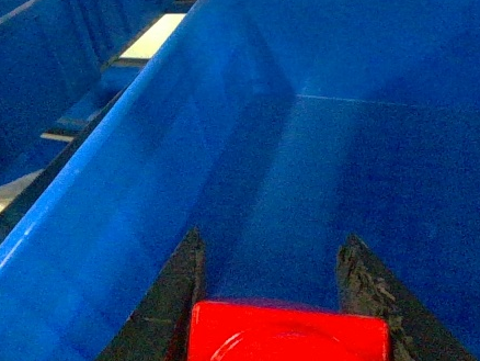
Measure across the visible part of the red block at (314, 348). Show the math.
Actual size ≈ 3.1 cm
Edges: (189, 348), (389, 348)
Size in pixels = 389 - 189 = 200 px
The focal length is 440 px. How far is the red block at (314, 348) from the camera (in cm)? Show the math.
Depth = focal length · actual size / size in pixels = 440 · 3.1 / 200 = 6.8 cm
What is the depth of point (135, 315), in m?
0.073
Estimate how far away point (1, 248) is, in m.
0.252
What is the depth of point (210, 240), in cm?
43.0
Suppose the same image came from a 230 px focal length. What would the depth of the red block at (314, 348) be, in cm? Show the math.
Depth = focal length · actual size / size in pixels = 230 · 3.1 / 200 = 3.6 cm
